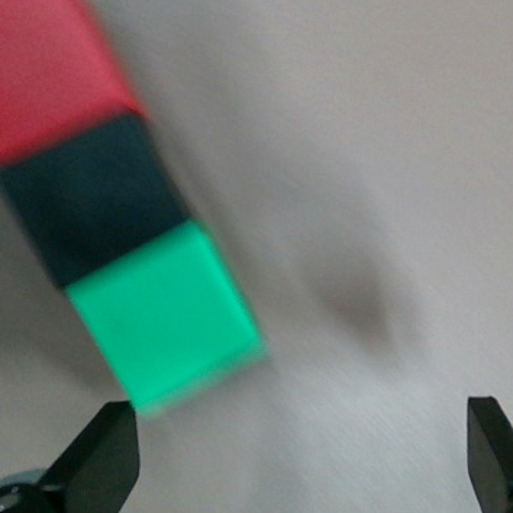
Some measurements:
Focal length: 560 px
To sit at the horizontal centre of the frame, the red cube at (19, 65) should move right.
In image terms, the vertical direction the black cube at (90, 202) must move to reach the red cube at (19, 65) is up.
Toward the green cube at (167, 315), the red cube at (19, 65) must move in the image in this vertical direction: down.
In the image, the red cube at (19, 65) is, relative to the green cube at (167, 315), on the left.
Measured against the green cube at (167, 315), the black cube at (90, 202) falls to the left in the image.
